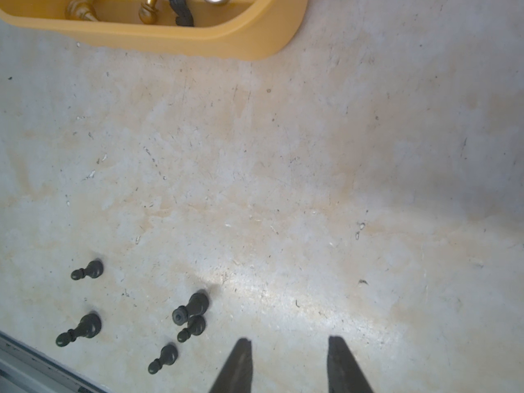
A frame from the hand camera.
The distance from the camera to the pawn @ (94, 268) is 25.8 cm.
To line up with the pawn @ (94, 268), the gripper must shift left.
